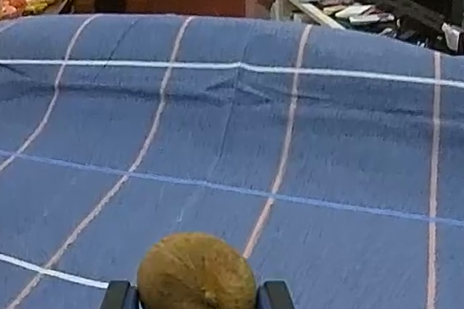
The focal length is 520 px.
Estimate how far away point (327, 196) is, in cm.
27.9
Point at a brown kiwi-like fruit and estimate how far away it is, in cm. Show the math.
Location: (197, 288)
Opposite edges: (137, 287), (255, 287)
Span in pixels = 255 − 137 = 118 px
Actual span ≈ 2.7 cm
Distance = focal length × actual span / span in pixels = 520 × 2.7 / 118 = 11.9 cm
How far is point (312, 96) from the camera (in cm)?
31.4
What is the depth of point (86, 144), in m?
0.346
